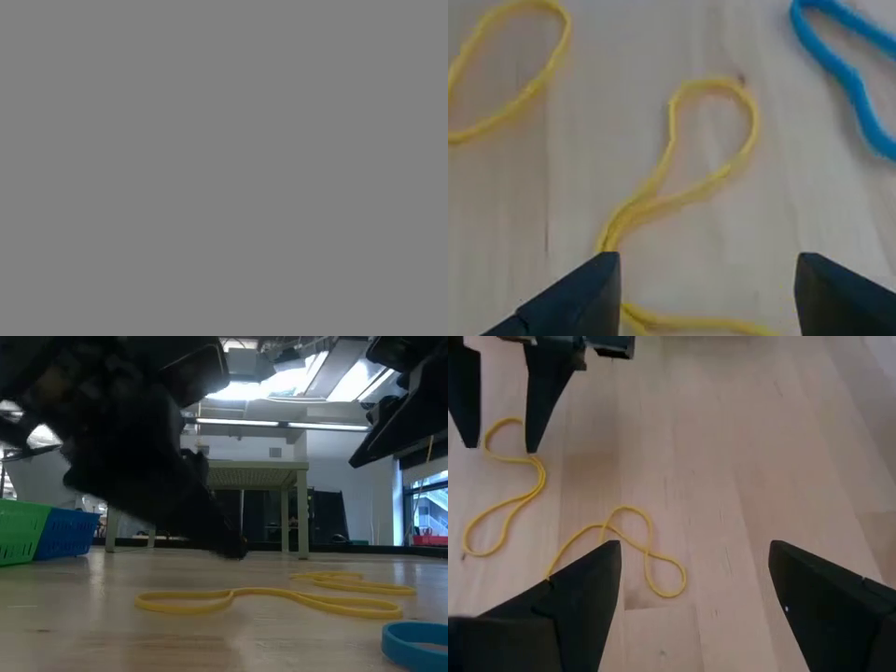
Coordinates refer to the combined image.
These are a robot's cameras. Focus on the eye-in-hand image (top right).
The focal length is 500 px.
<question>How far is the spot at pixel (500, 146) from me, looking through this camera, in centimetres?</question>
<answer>14.9 centimetres</answer>
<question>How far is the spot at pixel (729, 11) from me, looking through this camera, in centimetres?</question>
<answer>18.8 centimetres</answer>
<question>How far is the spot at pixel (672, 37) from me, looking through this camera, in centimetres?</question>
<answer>17.8 centimetres</answer>
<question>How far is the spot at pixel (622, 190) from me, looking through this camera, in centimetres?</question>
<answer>14.5 centimetres</answer>
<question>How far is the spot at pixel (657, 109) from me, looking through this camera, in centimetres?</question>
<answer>16.1 centimetres</answer>
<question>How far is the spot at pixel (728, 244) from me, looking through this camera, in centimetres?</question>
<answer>13.9 centimetres</answer>
